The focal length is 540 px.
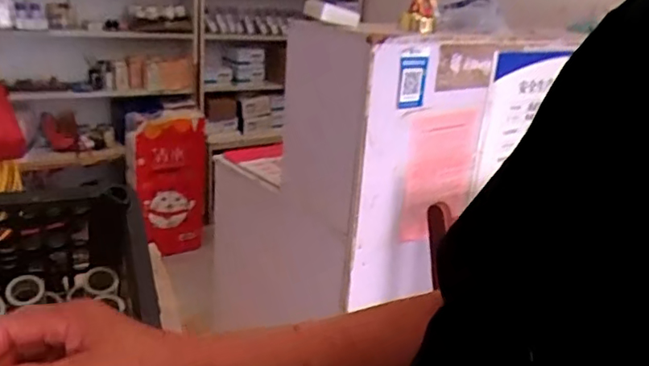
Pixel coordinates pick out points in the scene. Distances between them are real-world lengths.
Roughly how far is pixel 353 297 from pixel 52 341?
0.85m

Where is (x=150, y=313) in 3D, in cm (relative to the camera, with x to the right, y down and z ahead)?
(-17.4, 13.1, 53.8)

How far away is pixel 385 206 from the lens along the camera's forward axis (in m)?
1.11

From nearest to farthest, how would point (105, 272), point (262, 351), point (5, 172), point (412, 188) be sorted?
point (262, 351)
point (105, 272)
point (412, 188)
point (5, 172)

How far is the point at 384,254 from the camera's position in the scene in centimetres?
117.3

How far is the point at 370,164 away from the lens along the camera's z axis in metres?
1.02

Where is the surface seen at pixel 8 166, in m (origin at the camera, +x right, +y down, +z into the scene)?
(-1.514, -0.079, 2.569)

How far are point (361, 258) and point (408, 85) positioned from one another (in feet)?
1.21

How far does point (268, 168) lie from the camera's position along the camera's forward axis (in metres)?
1.48

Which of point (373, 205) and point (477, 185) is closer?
point (373, 205)

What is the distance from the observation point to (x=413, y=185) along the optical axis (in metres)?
1.15

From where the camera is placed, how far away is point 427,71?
3.459 feet

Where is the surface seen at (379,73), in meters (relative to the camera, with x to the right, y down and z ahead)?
(0.098, -0.194, 0.951)

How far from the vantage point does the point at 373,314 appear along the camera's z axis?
390 millimetres

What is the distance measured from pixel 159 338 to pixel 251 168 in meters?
1.13

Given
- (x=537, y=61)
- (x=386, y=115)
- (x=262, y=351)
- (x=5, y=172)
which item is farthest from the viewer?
(x=5, y=172)

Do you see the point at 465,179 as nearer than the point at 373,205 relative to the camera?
No

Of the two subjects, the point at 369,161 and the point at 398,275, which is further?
the point at 398,275

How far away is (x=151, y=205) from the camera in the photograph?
275.0 centimetres

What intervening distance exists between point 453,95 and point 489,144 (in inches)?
8.17

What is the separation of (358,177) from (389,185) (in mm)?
77

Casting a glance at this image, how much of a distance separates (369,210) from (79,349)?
797 millimetres

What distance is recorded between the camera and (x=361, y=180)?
1033 millimetres
